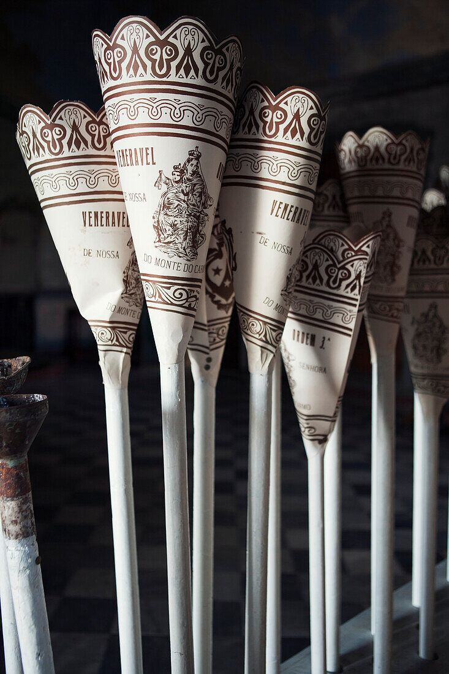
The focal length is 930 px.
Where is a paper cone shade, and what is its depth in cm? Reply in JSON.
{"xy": [171, 154], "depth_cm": 89.7}
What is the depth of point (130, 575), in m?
1.007
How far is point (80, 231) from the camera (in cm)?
96.0
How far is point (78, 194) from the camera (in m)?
0.952
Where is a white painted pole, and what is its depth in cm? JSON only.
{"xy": [373, 490], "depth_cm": 127.8}
